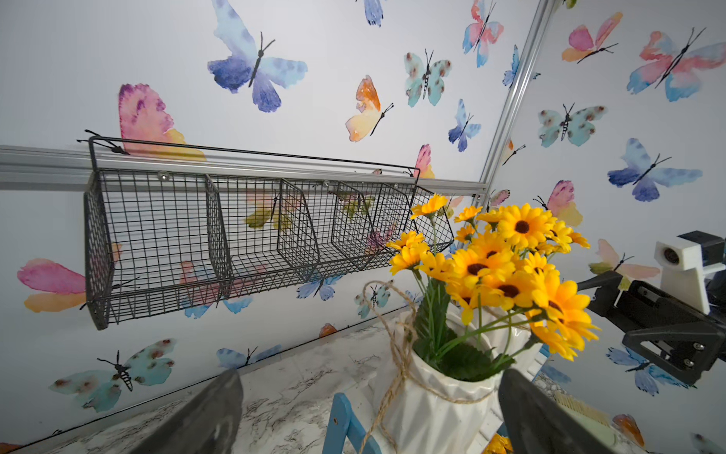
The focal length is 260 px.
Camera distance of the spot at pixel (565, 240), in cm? ~24.4 centimetres
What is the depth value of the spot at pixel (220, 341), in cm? ~51.2 centimetres
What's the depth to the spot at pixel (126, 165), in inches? ~12.6 inches
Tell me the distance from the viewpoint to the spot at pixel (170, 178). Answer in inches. ~13.8 inches
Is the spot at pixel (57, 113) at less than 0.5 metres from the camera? yep
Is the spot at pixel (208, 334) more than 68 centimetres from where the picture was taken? nope
